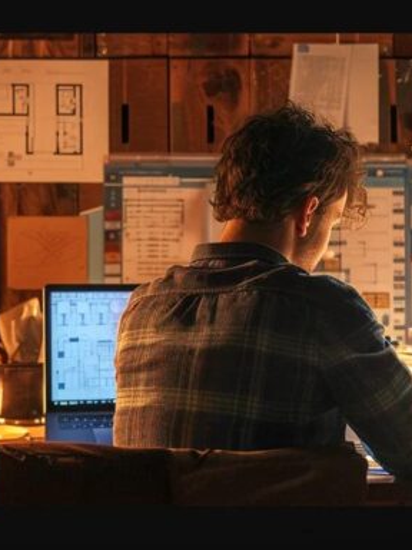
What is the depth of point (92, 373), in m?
2.406
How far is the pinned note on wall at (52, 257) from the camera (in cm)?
298.2
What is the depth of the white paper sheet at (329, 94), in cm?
300.8
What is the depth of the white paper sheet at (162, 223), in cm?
298.0
